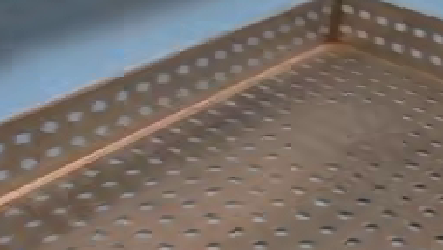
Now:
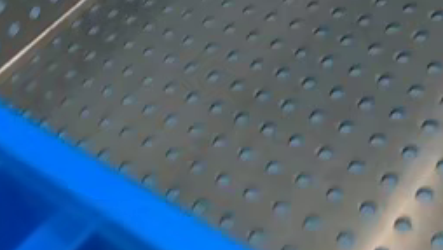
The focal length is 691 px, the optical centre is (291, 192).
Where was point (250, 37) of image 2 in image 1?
out of view
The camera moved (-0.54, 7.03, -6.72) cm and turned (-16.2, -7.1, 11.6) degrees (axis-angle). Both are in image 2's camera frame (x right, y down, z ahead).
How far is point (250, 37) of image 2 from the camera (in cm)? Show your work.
Same point in image 1: out of view, so can't triangulate
Depth by eye ≈ 38.4 cm
